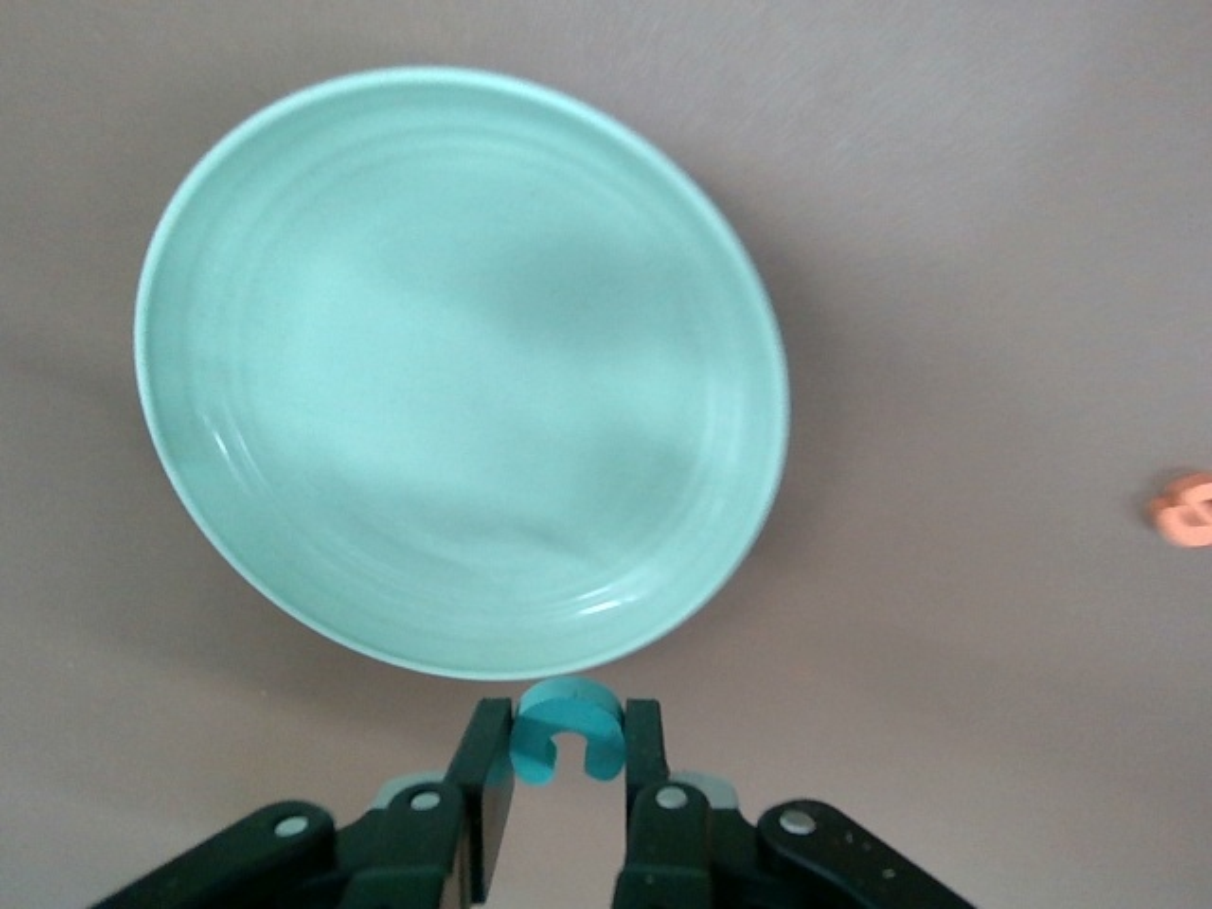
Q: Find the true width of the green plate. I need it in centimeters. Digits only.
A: 19.4
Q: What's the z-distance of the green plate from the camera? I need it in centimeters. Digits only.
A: 23.7
